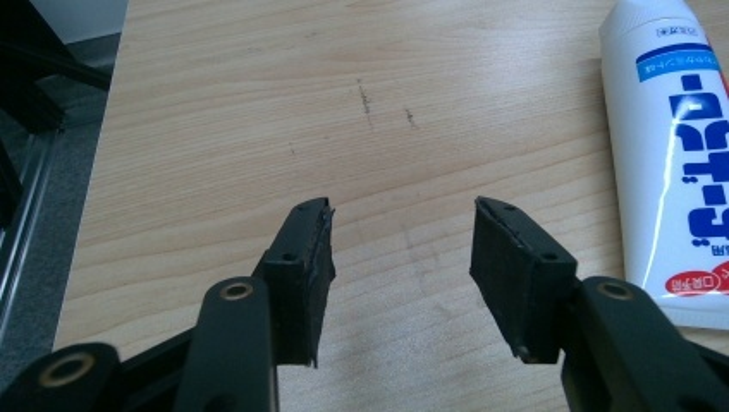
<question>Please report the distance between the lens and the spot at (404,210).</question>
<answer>0.165 metres</answer>
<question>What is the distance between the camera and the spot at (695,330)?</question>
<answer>0.127 metres</answer>
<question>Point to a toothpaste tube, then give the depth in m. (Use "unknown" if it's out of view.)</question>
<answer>(669,155), 0.138 metres</answer>
